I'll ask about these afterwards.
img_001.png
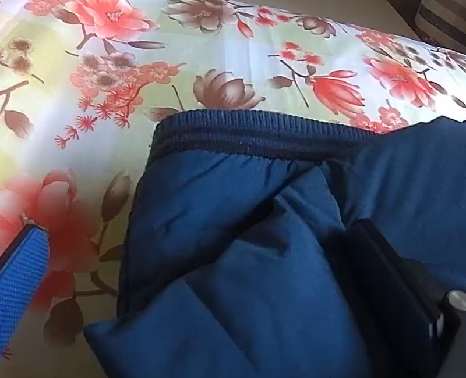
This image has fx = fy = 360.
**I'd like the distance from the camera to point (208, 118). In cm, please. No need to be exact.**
13

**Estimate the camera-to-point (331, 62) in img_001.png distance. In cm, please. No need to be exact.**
31

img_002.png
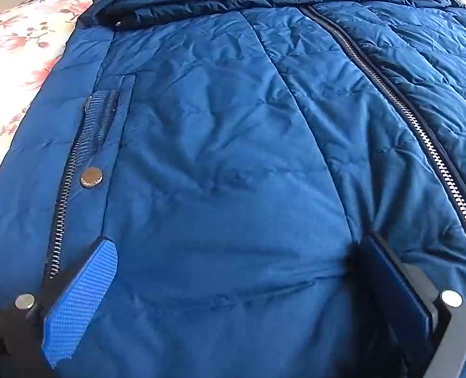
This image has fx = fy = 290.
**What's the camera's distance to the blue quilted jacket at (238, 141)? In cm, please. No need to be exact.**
13

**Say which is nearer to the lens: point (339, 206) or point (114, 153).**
point (339, 206)

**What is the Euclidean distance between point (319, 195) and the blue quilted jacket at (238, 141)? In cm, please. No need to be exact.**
5

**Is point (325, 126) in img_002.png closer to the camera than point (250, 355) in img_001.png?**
No

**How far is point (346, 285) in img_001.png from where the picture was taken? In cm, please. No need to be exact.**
10

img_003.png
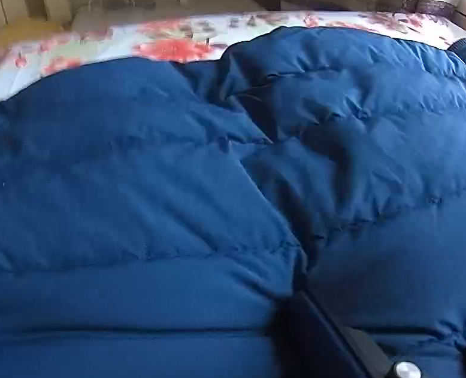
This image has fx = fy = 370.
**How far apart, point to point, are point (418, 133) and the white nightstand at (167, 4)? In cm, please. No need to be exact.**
94

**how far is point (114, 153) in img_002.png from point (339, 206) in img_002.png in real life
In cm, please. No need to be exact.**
11

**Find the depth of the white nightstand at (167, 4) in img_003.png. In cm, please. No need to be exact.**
92

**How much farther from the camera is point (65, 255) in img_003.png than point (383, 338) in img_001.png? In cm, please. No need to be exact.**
2

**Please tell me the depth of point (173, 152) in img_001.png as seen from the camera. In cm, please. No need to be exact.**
12

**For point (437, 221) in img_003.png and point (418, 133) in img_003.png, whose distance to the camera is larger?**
point (418, 133) in img_003.png

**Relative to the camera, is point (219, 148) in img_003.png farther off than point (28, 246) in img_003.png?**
Yes

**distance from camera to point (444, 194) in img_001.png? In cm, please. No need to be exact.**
11

